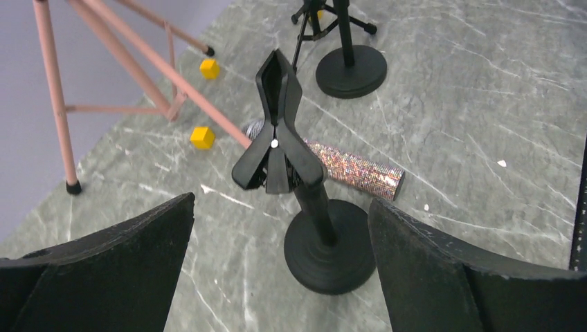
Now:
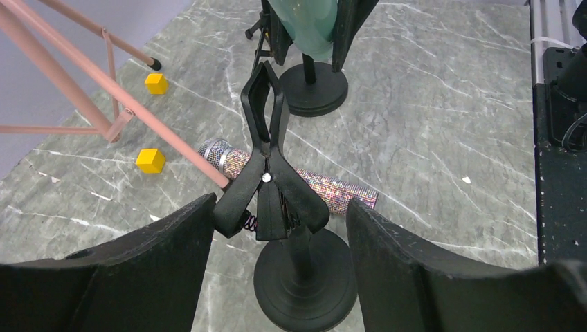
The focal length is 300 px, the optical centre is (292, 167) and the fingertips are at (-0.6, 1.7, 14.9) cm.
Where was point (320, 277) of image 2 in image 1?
[342, 245]
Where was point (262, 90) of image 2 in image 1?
[276, 73]
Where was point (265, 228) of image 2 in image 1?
[275, 185]
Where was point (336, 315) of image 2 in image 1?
[354, 280]
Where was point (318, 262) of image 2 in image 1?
[341, 232]
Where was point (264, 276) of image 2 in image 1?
[292, 242]
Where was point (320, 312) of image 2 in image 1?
[339, 275]
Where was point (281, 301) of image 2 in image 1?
[306, 263]
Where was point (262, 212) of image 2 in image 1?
[271, 172]
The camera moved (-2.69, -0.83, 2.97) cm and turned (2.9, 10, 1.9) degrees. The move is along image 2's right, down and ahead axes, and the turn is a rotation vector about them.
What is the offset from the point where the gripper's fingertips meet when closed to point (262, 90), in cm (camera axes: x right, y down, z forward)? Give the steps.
In image 1: (276, 73)
Lens distortion: small
Corrected for the turn = (276, 73) rotated by (-2.9, -10, -1.9) degrees = (220, 89)
Shift in x = 220 - 262 = -42 px
Pixels from centre = 220 - 292 = -72 px
Depth = (focal length * move right - pixels from centre * move ahead) / shift = (300 * (-2.69) - (-72) * 2.97) / (-42) = (-807 - (-213.84)) / (-42) = -593.16 / (-42) = 14.1 cm
Right of the camera = (x - centre x) * depth / focal length = (262 - 292) * 14.1 / 300 = -1.4 cm
Down from the camera = (y - centre y) * depth / focal length = (90 - 167) * 14.1 / 300 = -3.6 cm
From the fingertips = (right, down, depth) - fingertips = (-1.4, -3.6, 14.1) - (-0.6, 1.7, 14.9) = (-0.8, -5.3, -0.8) cm
Between the fingers? no
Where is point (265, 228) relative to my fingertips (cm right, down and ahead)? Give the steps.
In image 1: (275, 185)
Lens distortion: small
Corrected for the turn = (275, 185) rotated by (-2.9, -10, -1.9) degrees = (222, 202)
Shift in x = 222 - 265 = -43 px
Pixels from centre = 222 - 292 = -70 px
Depth = (focal length * move right - pixels from centre * move ahead) / shift = (300 * (-2.69) - (-70) * 2.97) / (-43) = (-807 - (-207.9)) / (-43) = -599.1 / (-43) = 13.9 cm
Right of the camera = (x - centre x) * depth / focal length = (265 - 292) * 13.9 / 300 = -1.3 cm
Down from the camera = (y - centre y) * depth / focal length = (228 - 167) * 13.9 / 300 = 2.8 cm
From the fingertips = (right, down, depth) - fingertips = (-1.3, 2.8, 13.9) - (-0.6, 1.7, 14.9) = (-0.7, 1.1, -1.0) cm
Between the fingers? yes
